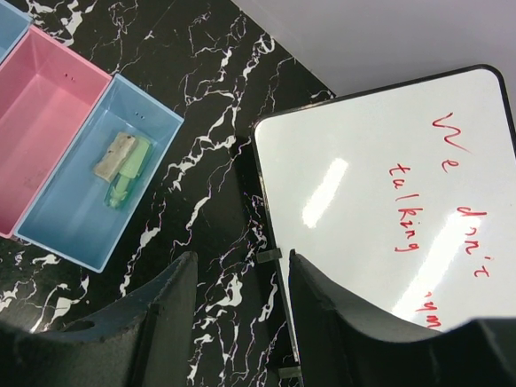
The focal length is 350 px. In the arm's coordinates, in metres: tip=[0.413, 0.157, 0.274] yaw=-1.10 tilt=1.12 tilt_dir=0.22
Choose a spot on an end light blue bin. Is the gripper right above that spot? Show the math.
End light blue bin: at (70, 221)
Spot straight below the gripper: (133, 276)
Gap right in the image ≈ -0.066 m
Gap up in the image ≈ 0.055 m
Image right, in the arm's axes = (cos(yaw), sin(yaw)) = (cos(-1.10), sin(-1.10)) = (0.454, -0.891)
Image up, in the arm's axes = (-sin(yaw), cos(yaw)) = (0.891, 0.454)
Move = gap right * image right + gap up * image up = -0.066 * (0.454, -0.891) + 0.055 * (0.891, 0.454) = (0.019, 0.084) m
Target = tip + move = (0.413, 0.157) + (0.019, 0.084) = (0.432, 0.241) m
Distance to move = sqrt(0.019^2 + 0.084^2) = 0.086 m
Lined up (within 0.02 m)? 0.086 >= 0.02, so no
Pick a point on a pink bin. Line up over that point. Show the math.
Pink bin: at (17, 128)
Spot straight below the gripper: (133, 276)
Gap right in the image ≈ -0.121 m
Gap up in the image ≈ 0.144 m
Image right, in the arm's axes = (cos(yaw), sin(yaw)) = (cos(-1.10), sin(-1.10)) = (0.454, -0.891)
Image up, in the arm's axes = (-sin(yaw), cos(yaw)) = (0.891, 0.454)
Move = gap right * image right + gap up * image up = -0.121 * (0.454, -0.891) + 0.144 * (0.891, 0.454) = (0.073, 0.173) m
Target = tip + move = (0.413, 0.157) + (0.073, 0.173) = (0.486, 0.330) m
Distance to move = sqrt(0.073^2 + 0.173^2) = 0.188 m
Lined up to begin with (within 0.02 m)? 0.188 >= 0.02, so no
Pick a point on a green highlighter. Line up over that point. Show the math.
Green highlighter: at (131, 169)
Spot straight below the gripper: (133, 276)
Gap right in the image ≈ -0.011 m
Gap up in the image ≈ 0.113 m
Image right, in the arm's axes = (cos(yaw), sin(yaw)) = (cos(-1.10), sin(-1.10)) = (0.454, -0.891)
Image up, in the arm's axes = (-sin(yaw), cos(yaw)) = (0.891, 0.454)
Move = gap right * image right + gap up * image up = -0.011 * (0.454, -0.891) + 0.113 * (0.891, 0.454) = (0.096, 0.061) m
Target = tip + move = (0.413, 0.157) + (0.096, 0.061) = (0.509, 0.218) m
Distance to move = sqrt(0.096^2 + 0.061^2) = 0.114 m
Lined up to begin with (within 0.02 m)? 0.114 >= 0.02, so no
